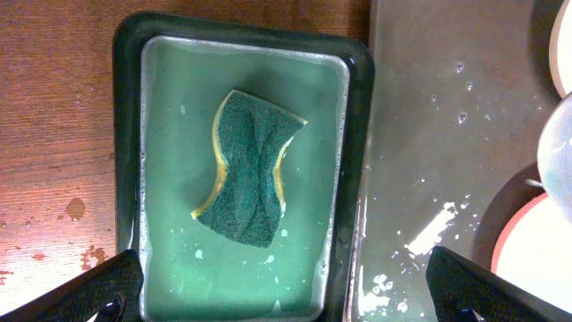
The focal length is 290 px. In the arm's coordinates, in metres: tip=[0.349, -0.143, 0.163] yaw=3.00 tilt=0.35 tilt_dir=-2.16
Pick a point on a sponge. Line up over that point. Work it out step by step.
Sponge: pixel (248, 170)
Going straight down, the gripper lands at: (258, 177)
Error right in the image ≈ -0.008 m
Error up in the image ≈ 0.006 m
Image right, in the arm's axes = (cos(yaw), sin(yaw)) = (cos(3.00), sin(3.00)) = (-0.990, 0.141)
Image up, in the arm's axes = (-sin(yaw), cos(yaw)) = (-0.141, -0.990)
Move = error right × image right + error up × image up = -0.008 × (-0.990, 0.141) + 0.006 × (-0.141, -0.990) = (0.007, -0.007) m
Target = tip + move = (0.349, -0.143) + (0.007, -0.007) = (0.356, -0.150) m
Distance to move = √(0.007² + (-0.007)²) = 0.010 m
Lined up before moving (within 0.02 m)? 0.010 < 0.02, so yes
